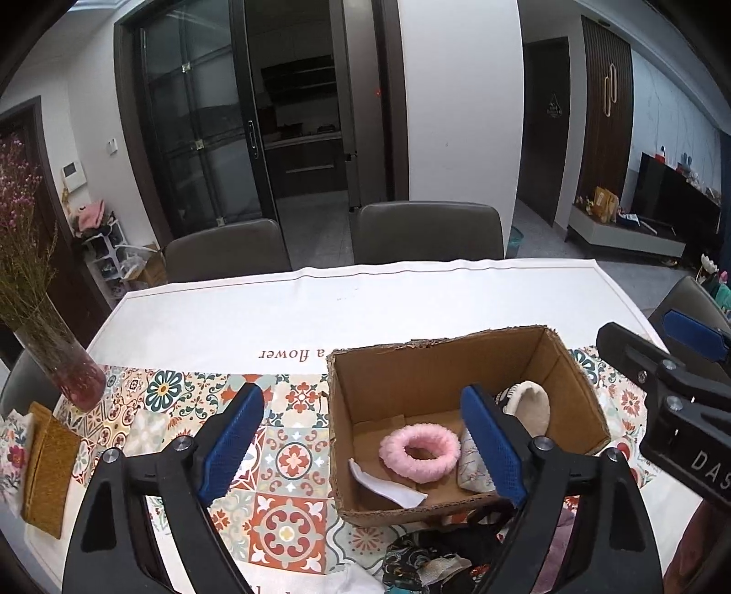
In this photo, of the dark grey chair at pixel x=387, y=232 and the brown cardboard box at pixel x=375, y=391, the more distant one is the dark grey chair.
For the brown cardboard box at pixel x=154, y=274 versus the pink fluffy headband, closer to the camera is the pink fluffy headband.
